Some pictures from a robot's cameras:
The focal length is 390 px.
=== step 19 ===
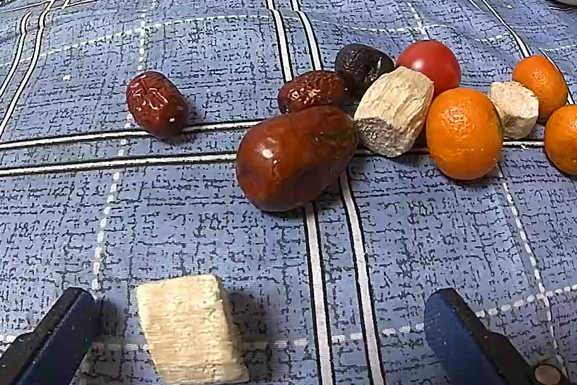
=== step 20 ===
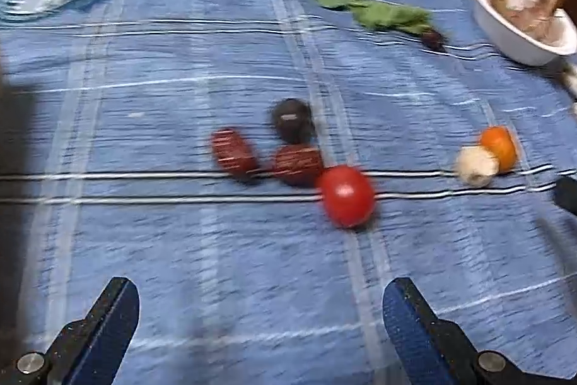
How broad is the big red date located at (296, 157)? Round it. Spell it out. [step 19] One inch
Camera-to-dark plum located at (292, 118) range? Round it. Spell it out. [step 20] Nine inches
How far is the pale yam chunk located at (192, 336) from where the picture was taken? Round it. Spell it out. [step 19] Three inches
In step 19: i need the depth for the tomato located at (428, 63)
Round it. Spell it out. Six inches
